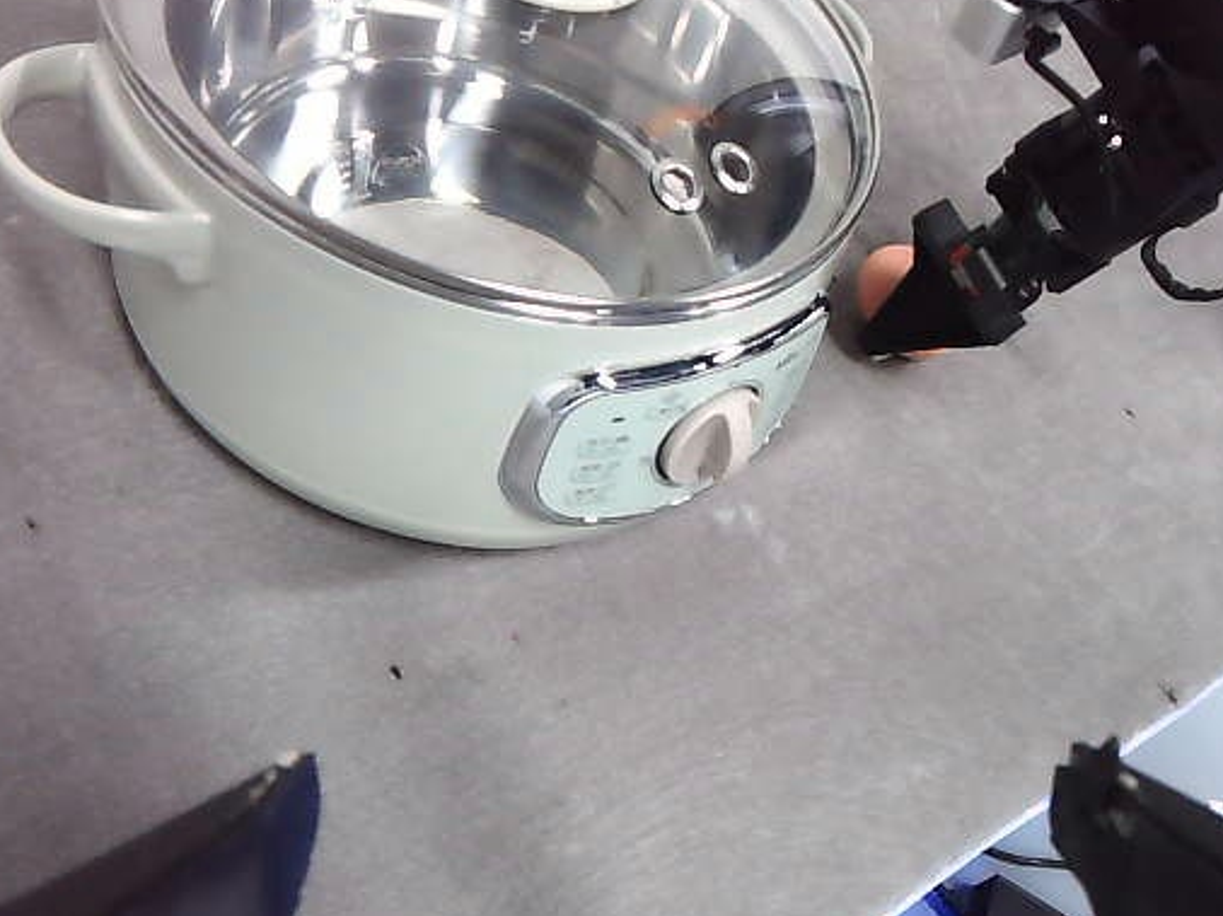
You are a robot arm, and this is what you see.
### Determine the distance from the lid near 656,158 to the knob near 709,443. A rough figure will do.
~155 millimeters

### Find the distance between the lid near 656,158 and the camera. A rough figure will do.
~439 millimeters

### Does the knob near 709,443 or the pot sit farther from the camera?
the knob

### open gripper how much for the knob near 709,443? A rough figure will do.
~34 millimeters

